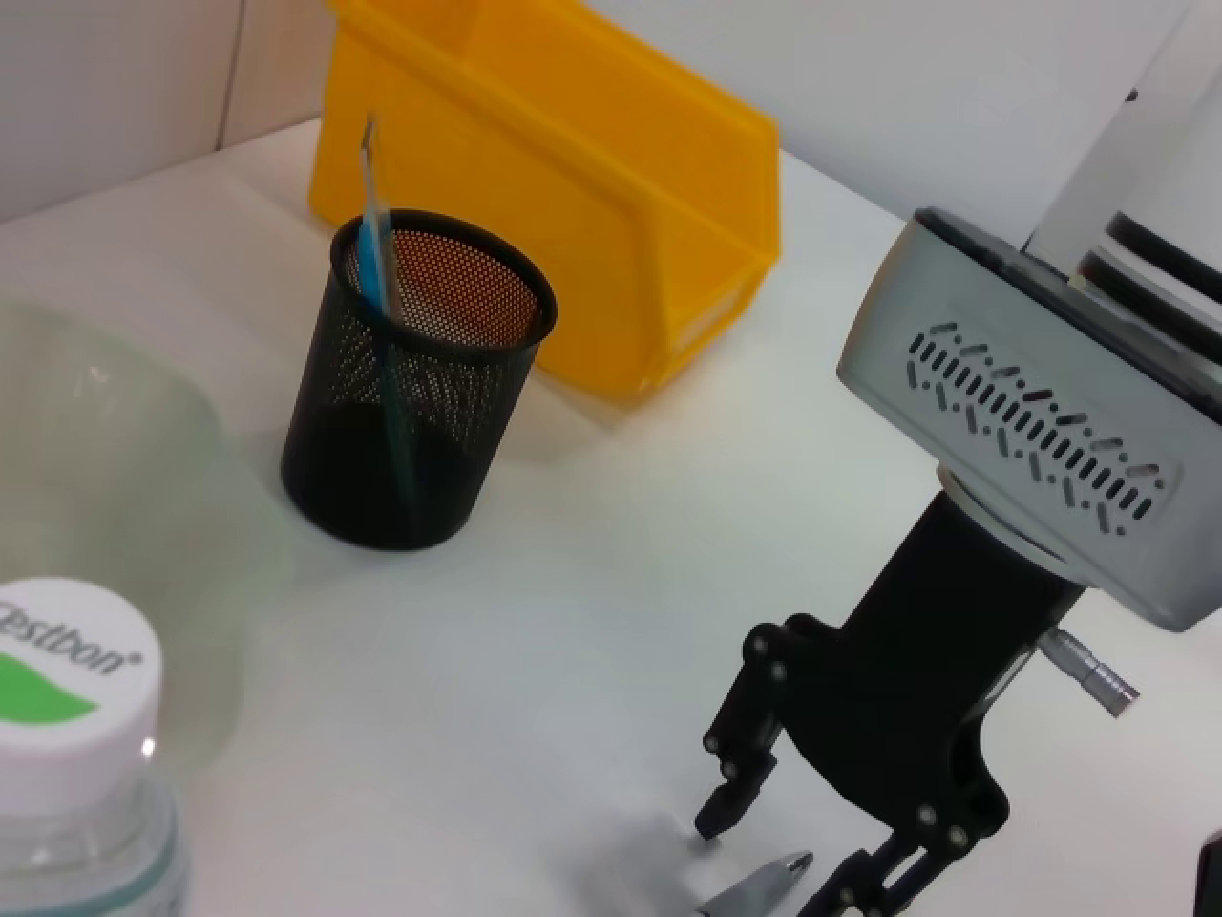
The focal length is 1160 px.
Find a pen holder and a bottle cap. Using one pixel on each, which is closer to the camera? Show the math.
Pen holder: pixel (411, 383), depth ≈ 39.9 cm
Bottle cap: pixel (67, 669), depth ≈ 18.9 cm
Comparison: 18.9 < 39.9
Answer: bottle cap
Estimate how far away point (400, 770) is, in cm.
37.8
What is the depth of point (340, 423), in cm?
41.7
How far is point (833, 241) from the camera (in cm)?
80.3
